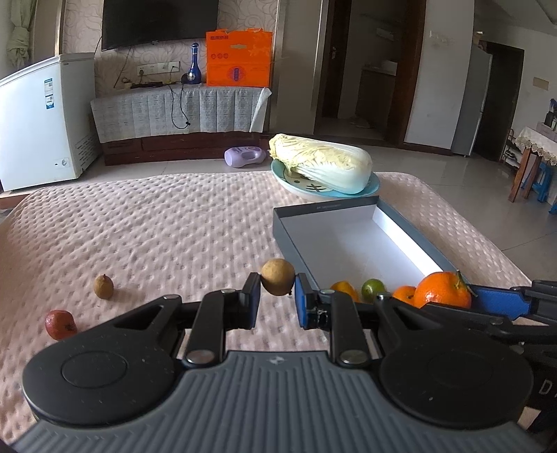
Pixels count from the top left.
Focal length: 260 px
For the pink quilted cover at 188,236 to get to the small brown round fruit at 277,273, it must be dragged across the image to the right.
For the pink quilted cover at 188,236 to get to the cabbage, it must be dragged across the image to the right.
the small brown round fruit at 277,273 is the destination; in depth from the camera, the pink quilted cover at 188,236 goes closer
The vertical direction in the picture that takes the pink quilted cover at 188,236 to the cabbage is up.
Pushing the cabbage to the small brown round fruit at 277,273 moves it, in depth from the camera, closer
Sliding the small brown round fruit at 277,273 over to the cabbage would move it in the image in this vertical direction: up.
